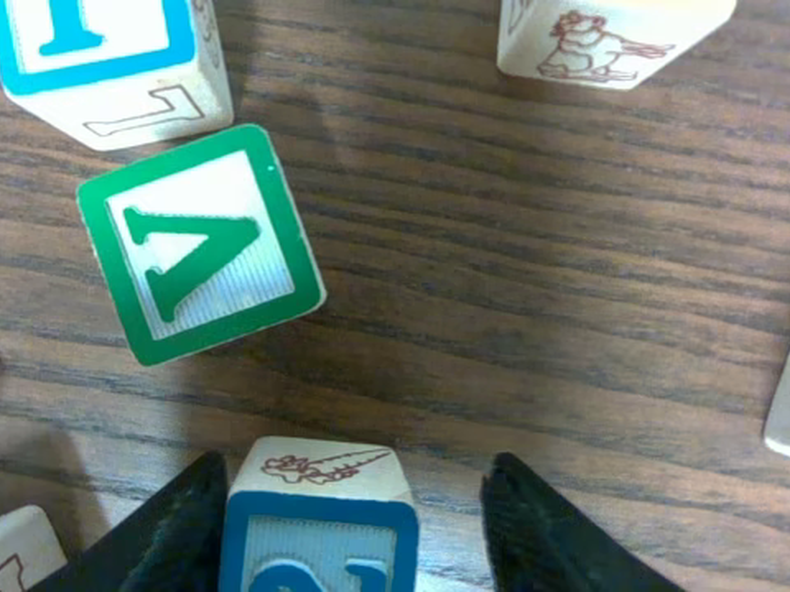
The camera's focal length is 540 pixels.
From the image, the width of the cube at (190, 214) is estimated at 3 centimeters.
Taking depth into account, the cream fish block at (599, 43) and the cube at (190, 214) are 8 centimeters apart.
